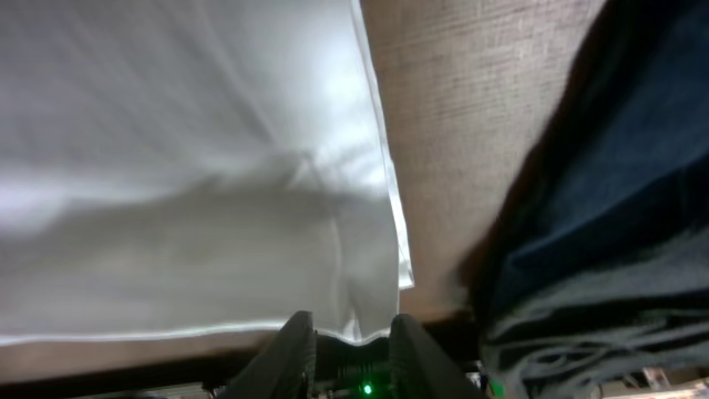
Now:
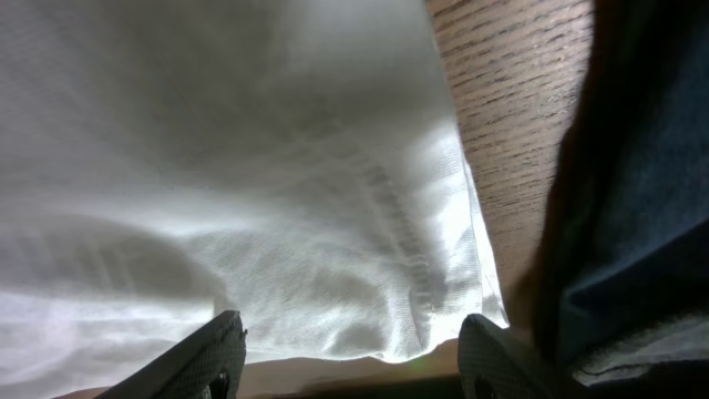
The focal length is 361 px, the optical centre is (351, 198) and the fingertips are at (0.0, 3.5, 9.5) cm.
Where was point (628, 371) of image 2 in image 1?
[540, 312]
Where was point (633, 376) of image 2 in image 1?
[542, 315]
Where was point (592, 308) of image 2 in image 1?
[525, 268]
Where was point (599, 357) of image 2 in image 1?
[524, 302]
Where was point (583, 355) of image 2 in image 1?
[512, 301]
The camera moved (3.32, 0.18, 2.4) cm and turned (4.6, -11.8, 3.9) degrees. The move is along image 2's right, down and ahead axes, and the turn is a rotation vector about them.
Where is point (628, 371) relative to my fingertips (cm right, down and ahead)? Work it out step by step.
In image 1: (540, 312)
Lens distortion: small
Corrected for the turn = (540, 312) rotated by (-4.6, 11.8, -3.9) degrees = (667, 347)
Parallax in x = 667 - 628 = 39 px
Pixels from centre = 667 - 351 = 316 px
Depth = (focal length · move right - pixels from centre · move ahead) / parallax = (361 · 3.32 - 316 · 2.4) / 39 = (1198.52 - 758.4) / 39 = 440.12 / 39 = 11.3 cm
Right of the camera ≈ 8.8 cm
Down from the camera ≈ 5.5 cm
Offset = (right, down, depth) - fingertips = (8.8, 5.5, 11.3) - (0.0, 3.5, 9.5) = (8.8, 2.0, 1.8) cm
Between the fingers? no
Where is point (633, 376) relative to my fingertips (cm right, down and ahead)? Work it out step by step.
In image 1: (542, 315)
Lens distortion: small
Corrected for the turn = (542, 315) rotated by (-4.6, 11.8, -3.9) degrees = (670, 350)
Parallax in x = 670 - 633 = 37 px
Pixels from centre = 670 - 351 = 319 px
Depth = (focal length · move right - pixels from centre · move ahead) / parallax = (361 · 3.32 - 319 · 2.4) / 37 = (1198.52 - 765.6) / 37 = 432.92 / 37 = 11.7 cm
Right of the camera ≈ 9.3 cm
Down from the camera ≈ 5.9 cm
Offset = (right, down, depth) - fingertips = (9.3, 5.9, 11.7) - (0.0, 3.5, 9.5) = (9.3, 2.4, 2.2) cm
Between the fingers? no
